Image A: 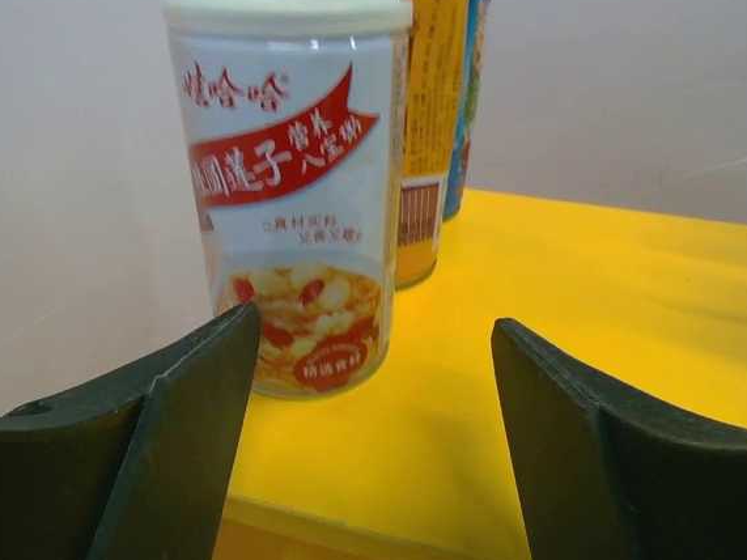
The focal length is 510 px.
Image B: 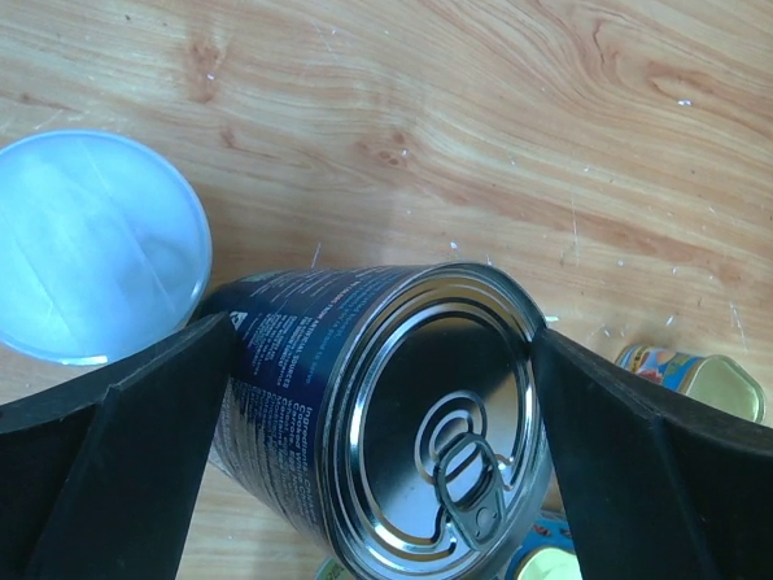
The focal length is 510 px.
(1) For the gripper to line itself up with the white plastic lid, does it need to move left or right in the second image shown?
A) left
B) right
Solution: A)
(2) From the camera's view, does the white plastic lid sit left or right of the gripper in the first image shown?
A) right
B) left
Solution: B)
